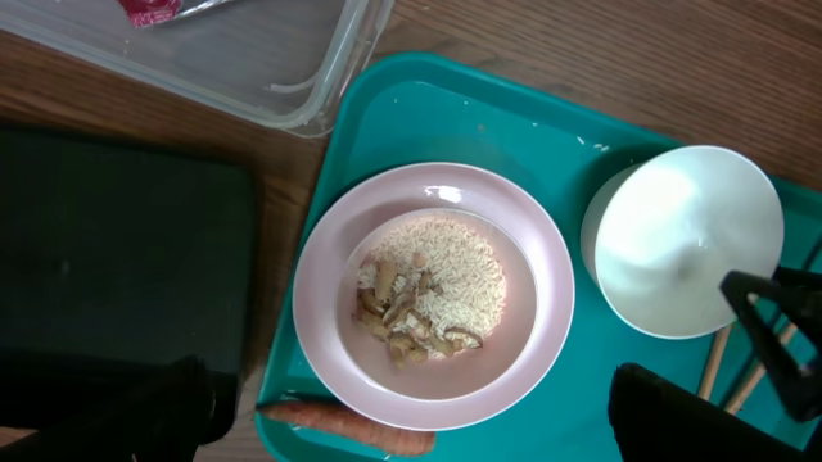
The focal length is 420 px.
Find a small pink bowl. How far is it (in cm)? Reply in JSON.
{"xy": [443, 379], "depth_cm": 27.4}
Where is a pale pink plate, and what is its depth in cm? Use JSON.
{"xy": [457, 186], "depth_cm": 26.7}
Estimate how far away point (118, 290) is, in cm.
28.1
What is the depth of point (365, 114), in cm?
27.1
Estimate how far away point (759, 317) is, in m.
0.236
